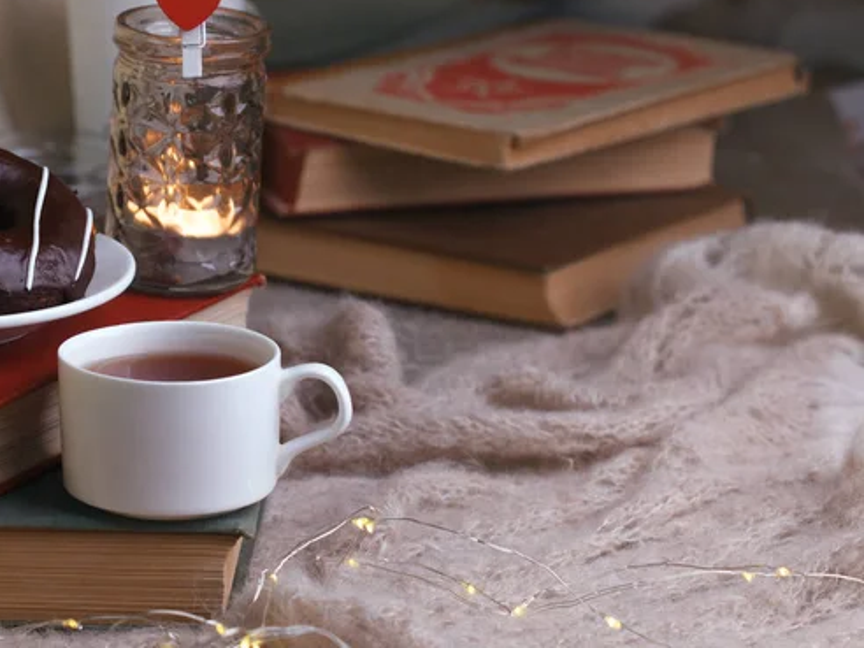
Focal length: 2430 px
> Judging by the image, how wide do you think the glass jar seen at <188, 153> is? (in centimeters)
I'd say 6.5 centimeters.
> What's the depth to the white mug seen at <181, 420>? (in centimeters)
The camera is 89.8 centimeters from the white mug seen at <181, 420>.
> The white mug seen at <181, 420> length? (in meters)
I'd say 0.107 meters.
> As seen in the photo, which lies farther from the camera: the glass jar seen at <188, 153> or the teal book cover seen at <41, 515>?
The glass jar is the farther one.
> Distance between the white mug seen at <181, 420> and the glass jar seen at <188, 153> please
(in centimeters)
About 20.9 centimeters apart.
